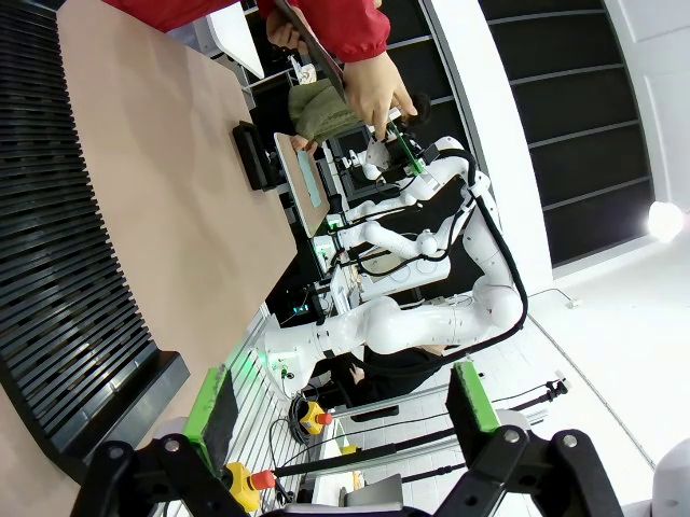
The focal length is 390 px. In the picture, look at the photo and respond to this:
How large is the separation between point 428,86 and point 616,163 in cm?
291.3

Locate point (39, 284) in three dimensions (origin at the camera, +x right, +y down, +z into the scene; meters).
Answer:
(-0.233, 0.016, 0.234)

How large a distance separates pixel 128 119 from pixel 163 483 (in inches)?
20.15

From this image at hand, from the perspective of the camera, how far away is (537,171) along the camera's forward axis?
15.123ft

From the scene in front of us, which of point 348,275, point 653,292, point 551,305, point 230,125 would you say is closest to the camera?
point 230,125

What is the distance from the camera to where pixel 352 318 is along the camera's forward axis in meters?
1.073

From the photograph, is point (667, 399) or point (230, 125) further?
point (667, 399)

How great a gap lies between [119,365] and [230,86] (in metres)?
0.875

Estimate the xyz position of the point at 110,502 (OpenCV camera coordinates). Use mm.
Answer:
(-57, 58, 70)

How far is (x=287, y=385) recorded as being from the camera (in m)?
1.055

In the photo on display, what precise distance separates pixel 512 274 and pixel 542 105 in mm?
4485

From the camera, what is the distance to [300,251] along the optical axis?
2084 millimetres

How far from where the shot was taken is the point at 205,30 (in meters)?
1.096

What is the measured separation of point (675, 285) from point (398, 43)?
14.787ft

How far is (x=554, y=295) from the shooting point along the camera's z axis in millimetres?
4595

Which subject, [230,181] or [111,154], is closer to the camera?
[111,154]

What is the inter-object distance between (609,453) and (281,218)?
2.749 m

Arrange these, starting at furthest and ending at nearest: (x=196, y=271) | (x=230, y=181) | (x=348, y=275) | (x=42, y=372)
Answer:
1. (x=348, y=275)
2. (x=230, y=181)
3. (x=196, y=271)
4. (x=42, y=372)

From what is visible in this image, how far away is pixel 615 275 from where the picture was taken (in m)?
4.347

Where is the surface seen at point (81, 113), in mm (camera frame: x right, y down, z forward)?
(-299, -171, 350)

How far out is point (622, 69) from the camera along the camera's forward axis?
4049mm

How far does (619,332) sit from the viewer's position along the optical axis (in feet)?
10.904

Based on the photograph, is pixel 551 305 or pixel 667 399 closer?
pixel 667 399
